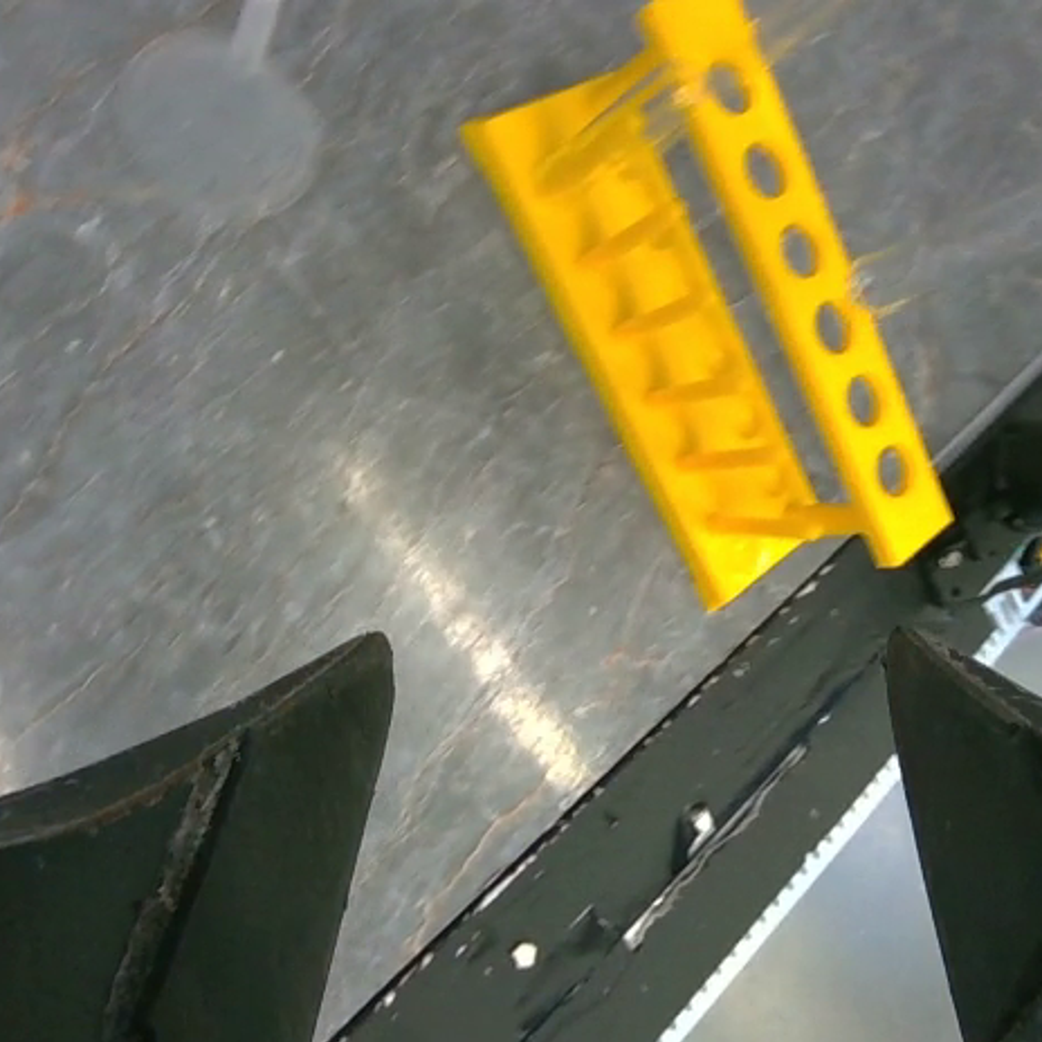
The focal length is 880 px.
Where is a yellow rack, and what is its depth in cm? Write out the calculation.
Location: (573, 162)
Endpoints: (606, 76), (843, 533)
Apparent span = sqrt((843 - 606)^2 + (533 - 76)^2) = 515 px
Actual span: about 22.4 cm
Depth = focal length * actual span / apparent span = 880 * 22.4 / 515 = 38.3 cm
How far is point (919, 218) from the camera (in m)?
0.501
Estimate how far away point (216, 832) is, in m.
0.089
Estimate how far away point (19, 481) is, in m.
0.277
